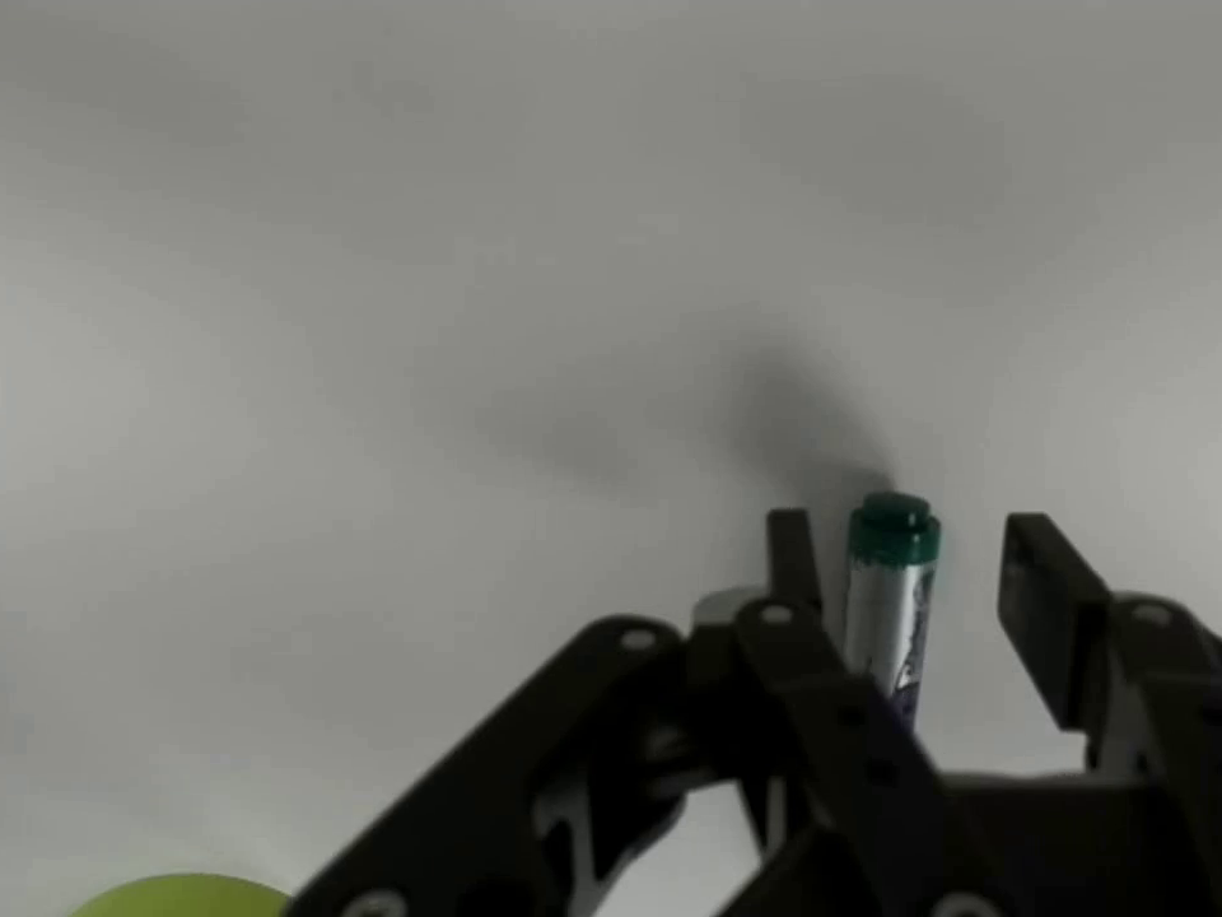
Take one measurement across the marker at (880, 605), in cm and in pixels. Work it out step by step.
Actual span ≈ 1.7 cm
Edges: (846, 602), (928, 610)
Span in the image = sqrt((928 - 846)^2 + (610 - 602)^2) = 82 px
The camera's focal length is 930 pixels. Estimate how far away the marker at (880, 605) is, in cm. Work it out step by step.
Depth = focal length * actual span / span in the image = 930 * 1.7 / 82 = 19.3 cm
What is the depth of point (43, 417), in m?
0.194
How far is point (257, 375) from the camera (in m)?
0.194
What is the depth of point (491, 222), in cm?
18.8
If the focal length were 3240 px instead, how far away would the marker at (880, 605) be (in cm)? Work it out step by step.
Depth = focal length * actual span / span in the image = 3240 * 1.7 / 82 = 67.2 cm
